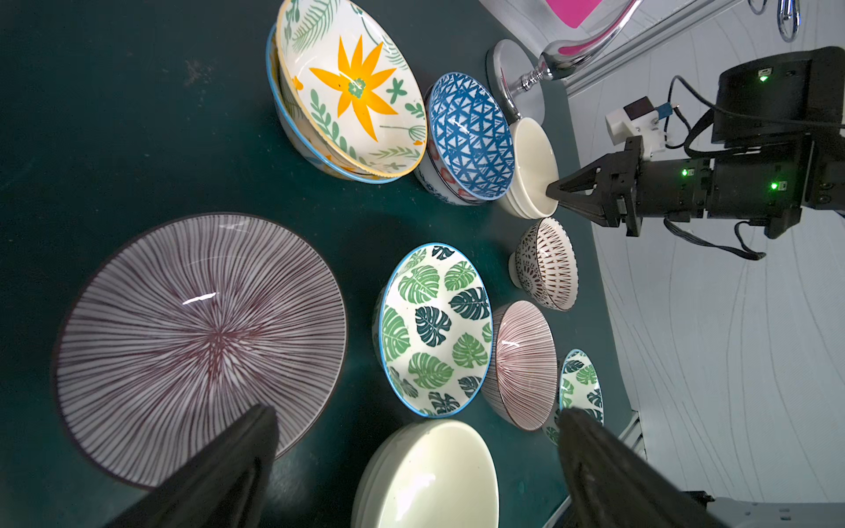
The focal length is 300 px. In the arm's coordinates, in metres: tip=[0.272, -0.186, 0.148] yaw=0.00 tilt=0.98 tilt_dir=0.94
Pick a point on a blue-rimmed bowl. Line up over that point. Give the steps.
Blue-rimmed bowl: pixel (432, 317)
Going straight down, the gripper lands at: (309, 391)
Error right in the image ≈ 0.127 m
Error up in the image ≈ 0.044 m
Image right, in the arm's axes = (cos(yaw), sin(yaw)) = (cos(0.00), sin(0.00)) = (1.000, 0.000)
Image up, in the arm's axes = (-sin(yaw), cos(yaw)) = (0.000, 1.000)
Move = error right × image right + error up × image up = 0.127 × (1.000, 0.000) + 0.044 × (0.000, 1.000) = (0.127, 0.044) m
New position = tip + move = (0.272, -0.186) + (0.127, 0.044) = (0.399, -0.142) m
Length of the move = √(0.127² + 0.044²) = 0.134 m
Already lined up (within 0.02 m)? 0.134 ≥ 0.02, so no
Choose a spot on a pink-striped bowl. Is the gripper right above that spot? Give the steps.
Pink-striped bowl: pixel (520, 387)
Going straight down, the gripper lands at: (309, 391)
Error right in the image ≈ 0.244 m
Error up in the image ≈ -0.022 m
Image right, in the arm's axes = (cos(yaw), sin(yaw)) = (cos(0.00), sin(0.00)) = (1.000, 0.000)
Image up, in the arm's axes = (-sin(yaw), cos(yaw)) = (0.000, 1.000)
Move = error right × image right + error up × image up = 0.244 × (1.000, 0.000) + (-0.022) × (0.000, 1.000) = (0.244, -0.022) m
New position = tip + move = (0.272, -0.186) + (0.244, -0.022) = (0.516, -0.208) m
Length of the move = √(0.244² + (-0.022)²) = 0.245 m
Lined up (within 0.02 m)? 0.245 ≥ 0.02, so no
